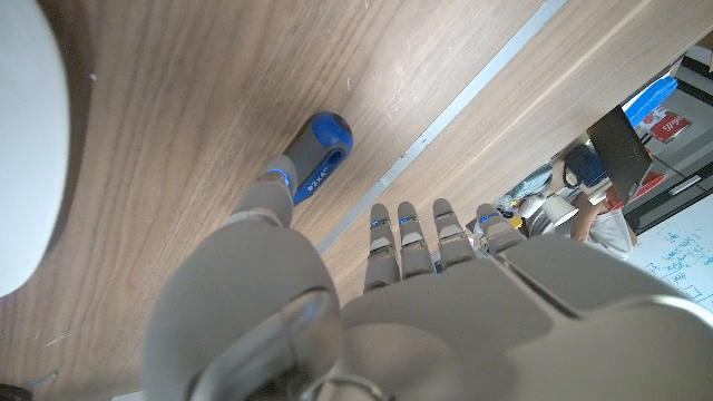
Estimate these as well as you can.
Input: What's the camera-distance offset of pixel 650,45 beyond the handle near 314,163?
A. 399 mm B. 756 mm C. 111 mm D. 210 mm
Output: C
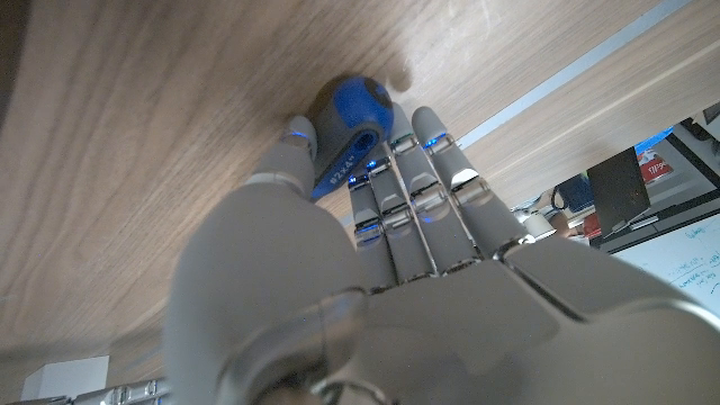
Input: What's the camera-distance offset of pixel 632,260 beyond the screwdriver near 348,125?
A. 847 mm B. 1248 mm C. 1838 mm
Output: B
